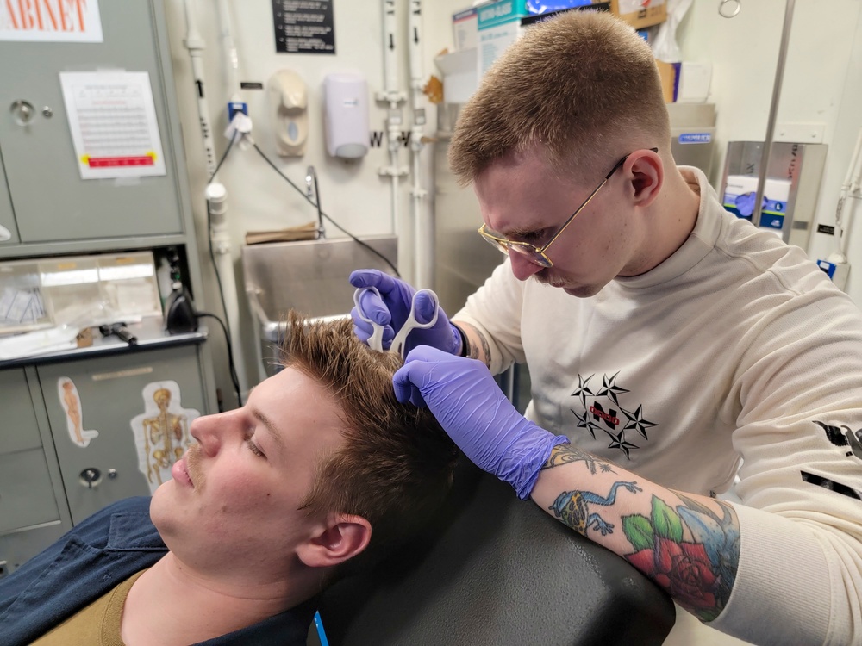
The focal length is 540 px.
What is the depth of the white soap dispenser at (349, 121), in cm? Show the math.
Endpoints: (346, 73), (347, 158)
Real span: about 39.4 cm
Span in pixels = sqrt((347 - 346)^2 + (158 - 73)^2) = 85 px
Distance = focal length * real span / span in pixels = 540 * 39.4 / 85 = 250.3 cm
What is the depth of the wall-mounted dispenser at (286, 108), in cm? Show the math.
Endpoints: (288, 69), (291, 157)
Real span: about 39.4 cm
Span in pixels = sqrt((291 - 288)^2 + (157 - 69)^2) = 88 px
Distance = focal length * real span / span in pixels = 540 * 39.4 / 88 = 241.8 cm
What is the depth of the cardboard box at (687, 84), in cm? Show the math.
Endpoints: (658, 72), (712, 72)
Real span: about 22.5 cm
Span in pixels = 712 - 658 = 54 px
Distance = focal length * real span / span in pixels = 540 * 22.5 / 54 = 225.0 cm
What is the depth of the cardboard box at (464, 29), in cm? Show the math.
Endpoints: (464, 9), (466, 49)
Real span: about 17.8 cm
Span in pixels = sqrt((466 - 464)^2 + (49 - 9)^2) = 40 px
Distance = focal length * real span / span in pixels = 540 * 17.8 / 40 = 240.3 cm
